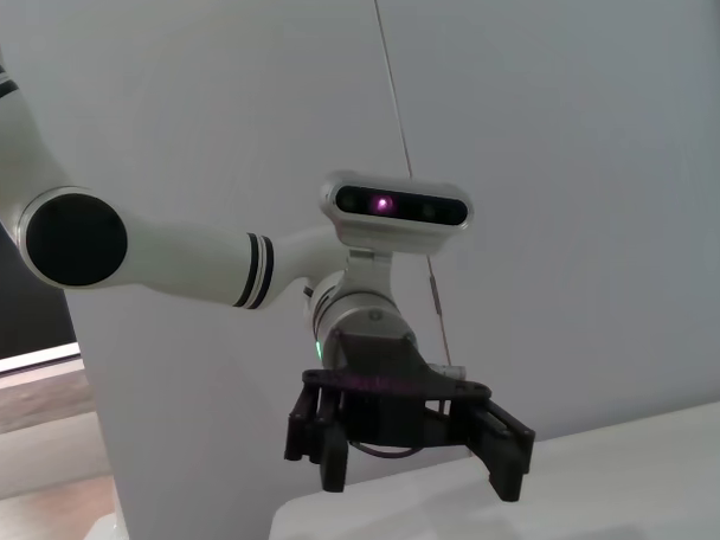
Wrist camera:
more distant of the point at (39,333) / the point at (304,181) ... point at (39,333)
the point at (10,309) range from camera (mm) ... 3247
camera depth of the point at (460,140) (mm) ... 791
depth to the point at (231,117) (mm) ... 777
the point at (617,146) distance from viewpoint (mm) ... 799
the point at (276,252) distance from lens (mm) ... 521
